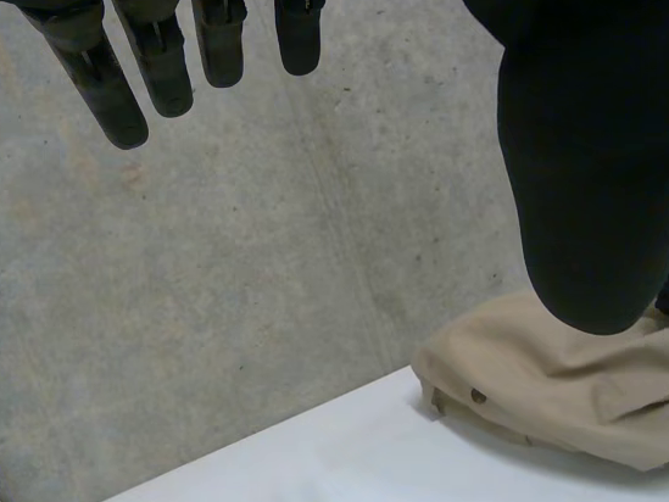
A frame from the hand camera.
Guess how far pixel (349,374) is from the lens. [inches] -> Around 28.6 in.
Checking: how far is pixel (447,208) from my camera right now (inches)? -> Around 29.5 in.
How far away does pixel (308,451) sit from the point where this was shot (inches)? -> Around 23.7 in.
Which is the closer of the two, pixel (332,444) or pixel (306,384)? -> Pixel (332,444).
How far is pixel (580,496) from where the picture was taken (inches)? -> Around 15.8 in.
Give me the range from the camera to pixel (400,22). [inches] -> Around 28.0 in.
